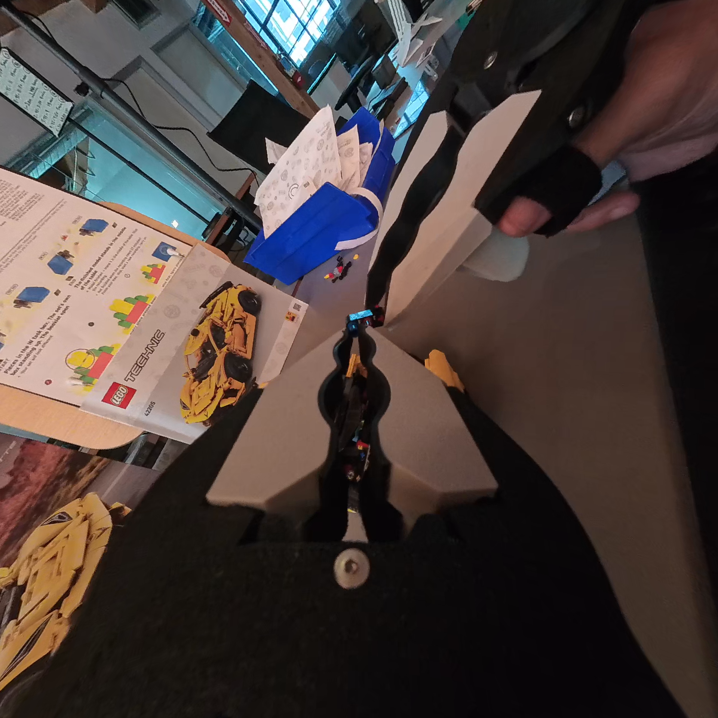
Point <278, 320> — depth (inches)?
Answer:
19.4 in
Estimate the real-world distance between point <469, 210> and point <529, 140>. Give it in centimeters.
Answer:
2.6 cm
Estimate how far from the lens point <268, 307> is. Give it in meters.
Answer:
0.492 m
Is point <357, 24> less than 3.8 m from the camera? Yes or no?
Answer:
No
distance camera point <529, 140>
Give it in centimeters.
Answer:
10.1 cm
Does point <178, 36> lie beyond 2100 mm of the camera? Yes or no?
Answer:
Yes
